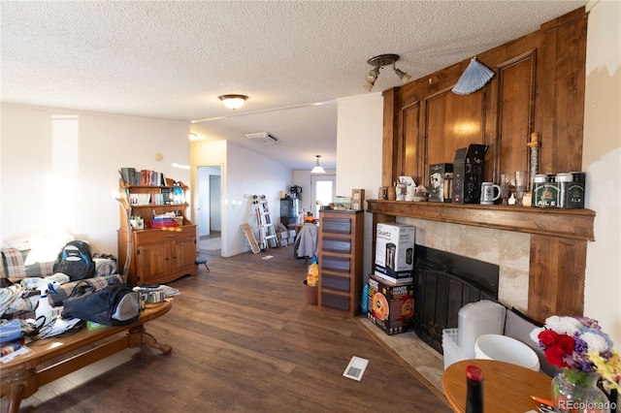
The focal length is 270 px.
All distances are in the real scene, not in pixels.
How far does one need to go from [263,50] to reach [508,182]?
2152 millimetres

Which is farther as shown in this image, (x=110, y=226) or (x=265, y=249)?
(x=265, y=249)

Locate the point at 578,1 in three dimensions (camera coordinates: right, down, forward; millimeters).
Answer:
(1525, -1167, 1552)

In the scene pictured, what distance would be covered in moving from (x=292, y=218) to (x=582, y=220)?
7.73 m

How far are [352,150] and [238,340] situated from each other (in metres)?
2.56

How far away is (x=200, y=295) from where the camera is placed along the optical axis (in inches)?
153

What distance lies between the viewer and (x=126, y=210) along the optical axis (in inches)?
164

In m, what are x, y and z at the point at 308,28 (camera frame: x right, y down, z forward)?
(-0.02, -1.26, 1.93)

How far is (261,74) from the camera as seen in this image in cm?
275

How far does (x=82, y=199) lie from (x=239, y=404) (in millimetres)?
3888

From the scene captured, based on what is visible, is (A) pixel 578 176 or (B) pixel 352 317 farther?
(B) pixel 352 317

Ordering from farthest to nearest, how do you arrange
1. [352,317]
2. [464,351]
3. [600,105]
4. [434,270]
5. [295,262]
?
1. [295,262]
2. [352,317]
3. [434,270]
4. [464,351]
5. [600,105]

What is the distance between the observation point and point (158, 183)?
4.61 metres

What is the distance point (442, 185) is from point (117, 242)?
471 centimetres

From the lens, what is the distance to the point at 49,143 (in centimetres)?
379

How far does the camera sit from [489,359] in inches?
57.4

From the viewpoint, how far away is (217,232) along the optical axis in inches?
359

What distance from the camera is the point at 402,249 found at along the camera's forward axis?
2.85 metres

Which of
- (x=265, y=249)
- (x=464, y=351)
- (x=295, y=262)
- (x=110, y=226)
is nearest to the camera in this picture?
(x=464, y=351)

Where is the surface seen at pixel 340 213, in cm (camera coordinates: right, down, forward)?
(35, 9, 326)

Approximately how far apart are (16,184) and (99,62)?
96.0 inches

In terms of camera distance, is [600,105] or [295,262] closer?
[600,105]

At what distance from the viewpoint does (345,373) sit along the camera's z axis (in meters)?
2.22
